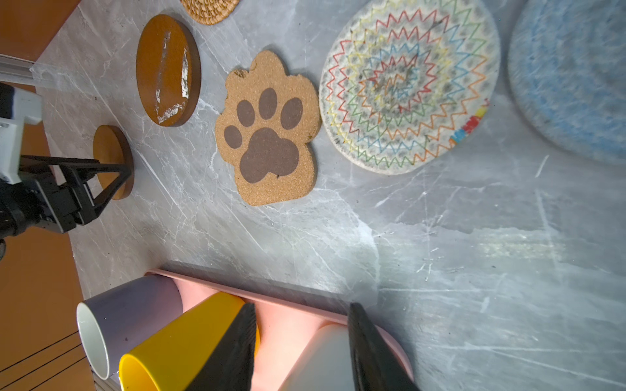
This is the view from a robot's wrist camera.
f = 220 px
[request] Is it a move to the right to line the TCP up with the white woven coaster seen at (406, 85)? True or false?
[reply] True
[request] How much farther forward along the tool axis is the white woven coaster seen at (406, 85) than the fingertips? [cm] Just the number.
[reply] 9
